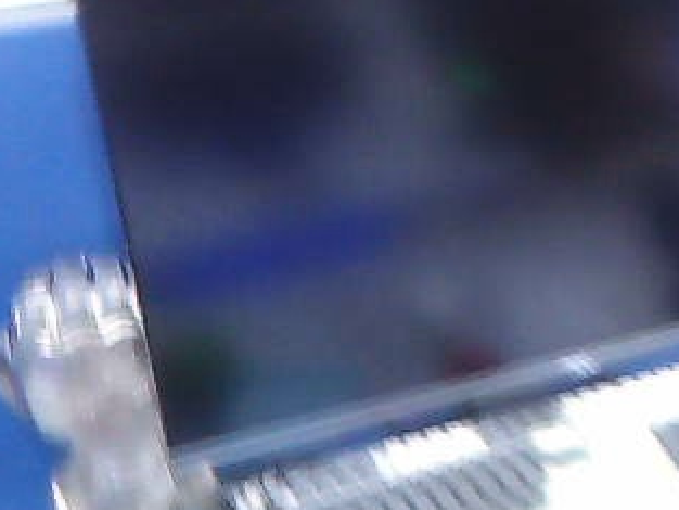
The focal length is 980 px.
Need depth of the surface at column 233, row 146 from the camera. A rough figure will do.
55 cm.
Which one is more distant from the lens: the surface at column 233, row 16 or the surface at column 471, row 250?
The surface at column 471, row 250.
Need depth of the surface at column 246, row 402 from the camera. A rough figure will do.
65 cm.
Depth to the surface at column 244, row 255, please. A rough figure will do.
59 cm.
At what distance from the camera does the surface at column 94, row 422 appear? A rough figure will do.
69 cm.
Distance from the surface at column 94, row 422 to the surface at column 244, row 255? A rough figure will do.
19 cm.
